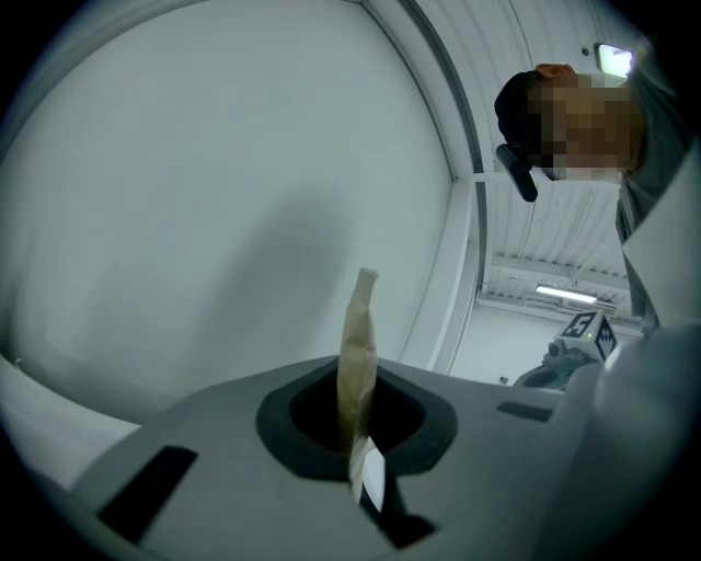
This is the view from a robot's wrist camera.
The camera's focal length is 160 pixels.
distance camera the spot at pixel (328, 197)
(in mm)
377 millimetres
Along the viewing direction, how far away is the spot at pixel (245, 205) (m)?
0.250 metres
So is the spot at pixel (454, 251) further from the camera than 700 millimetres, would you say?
yep
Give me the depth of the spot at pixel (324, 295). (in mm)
424 millimetres
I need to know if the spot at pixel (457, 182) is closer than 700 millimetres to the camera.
nope
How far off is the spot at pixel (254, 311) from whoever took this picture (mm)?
296 millimetres
